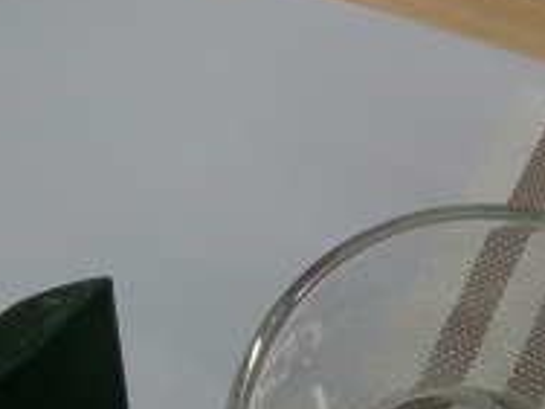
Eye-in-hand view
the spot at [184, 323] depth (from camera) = 19 cm
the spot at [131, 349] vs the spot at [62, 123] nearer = The spot at [131, 349]
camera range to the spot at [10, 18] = 29 cm
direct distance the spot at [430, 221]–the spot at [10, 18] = 25 cm
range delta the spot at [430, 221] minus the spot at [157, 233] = -12 cm
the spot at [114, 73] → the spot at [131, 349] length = 12 cm
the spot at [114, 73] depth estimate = 26 cm
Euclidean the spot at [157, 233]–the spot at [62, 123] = 7 cm
